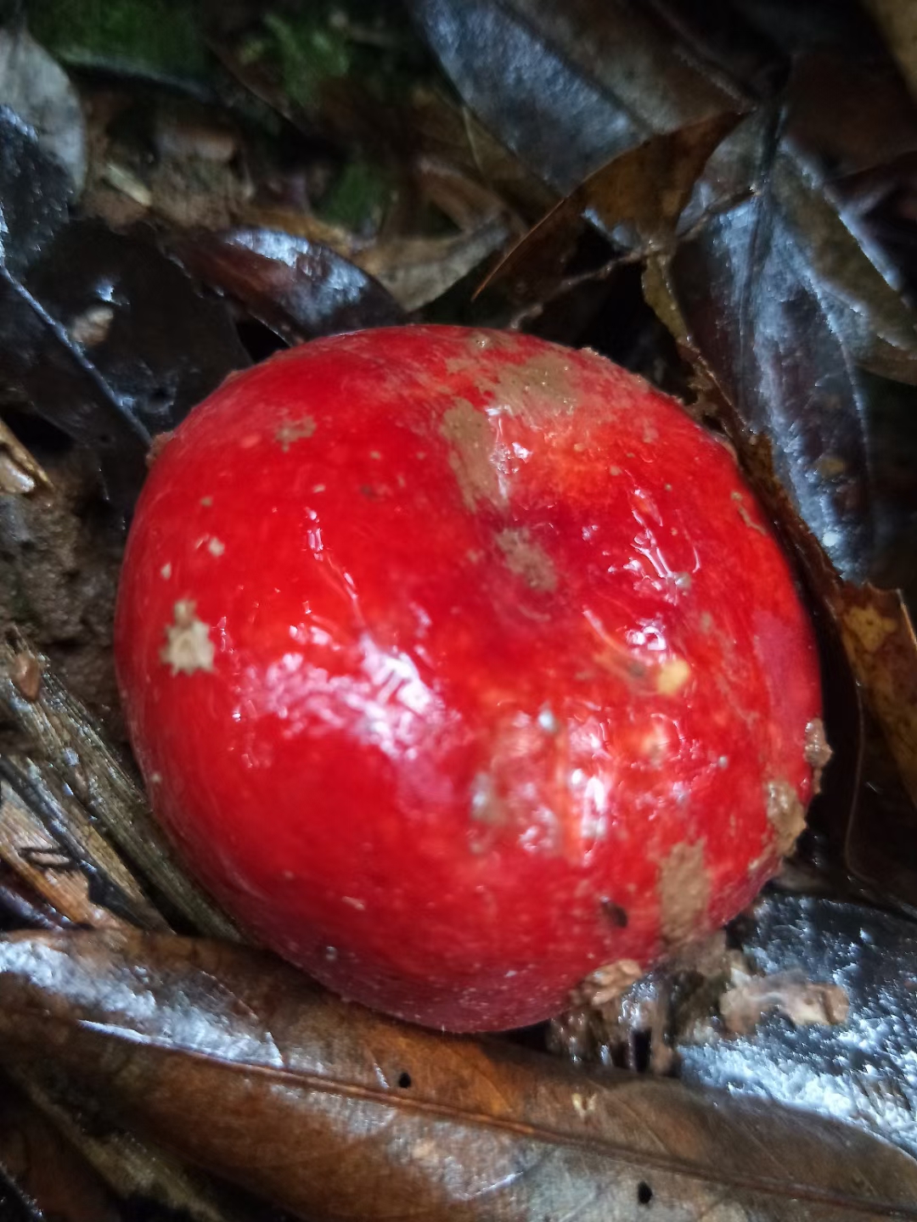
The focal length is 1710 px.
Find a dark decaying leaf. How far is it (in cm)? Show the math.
Position in the image: (616, 204)
Opposite edges: (486, 283), (736, 119)
Apparent size = sqrt((736 - 486)^2 + (283 - 119)^2) = 299 px
Real size ≈ 2.9 cm
Distance = focal length * real size / apparent size = 1710 * 2.9 / 299 = 16.6 cm
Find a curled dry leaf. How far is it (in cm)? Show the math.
Position in the image: (289, 283)
Opposite edges: (174, 243), (402, 319)
Apparent size = sqrt((402 - 174)^2 + (319 - 243)^2) = 240 px
Real size ≈ 2.4 cm
Distance = focal length * real size / apparent size = 1710 * 2.4 / 240 = 17.1 cm
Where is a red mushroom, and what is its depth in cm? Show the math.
Position in the image: (464, 669)
Opposite edges: (189, 419), (733, 913)
Apparent size = sqrt((733 - 189)^2 + (913 - 419)^2) = 735 px
Real size ≈ 5.7 cm
Distance = focal length * real size / apparent size = 1710 * 5.7 / 735 = 13.3 cm
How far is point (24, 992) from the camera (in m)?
0.137
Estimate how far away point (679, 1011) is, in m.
0.162
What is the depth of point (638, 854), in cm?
13.1
